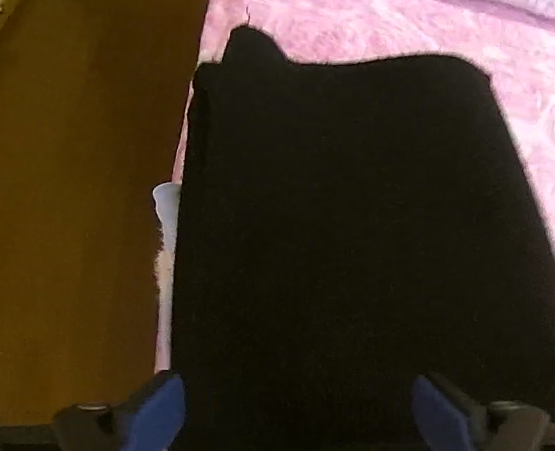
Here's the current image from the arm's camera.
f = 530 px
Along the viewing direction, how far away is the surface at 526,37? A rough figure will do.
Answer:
71cm.
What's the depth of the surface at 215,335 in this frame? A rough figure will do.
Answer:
21cm.
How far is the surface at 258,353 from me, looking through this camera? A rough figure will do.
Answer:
21cm.
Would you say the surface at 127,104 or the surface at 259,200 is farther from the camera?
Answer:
The surface at 127,104.
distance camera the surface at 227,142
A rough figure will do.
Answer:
25cm.
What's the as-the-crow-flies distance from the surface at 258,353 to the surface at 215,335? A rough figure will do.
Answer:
2cm.
